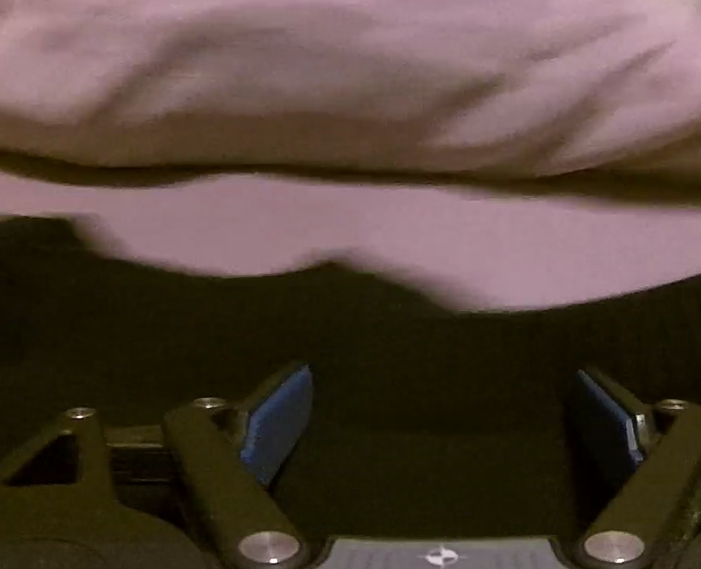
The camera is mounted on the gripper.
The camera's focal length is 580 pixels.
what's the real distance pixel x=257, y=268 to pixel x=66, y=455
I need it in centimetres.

19.3 centimetres

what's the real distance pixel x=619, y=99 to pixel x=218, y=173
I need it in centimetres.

26.6 centimetres

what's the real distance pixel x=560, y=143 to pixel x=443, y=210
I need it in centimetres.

9.3 centimetres

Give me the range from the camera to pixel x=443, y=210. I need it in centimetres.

32.9 centimetres

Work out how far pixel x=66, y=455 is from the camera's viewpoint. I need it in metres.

0.084 metres

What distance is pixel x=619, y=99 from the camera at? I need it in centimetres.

33.9 centimetres

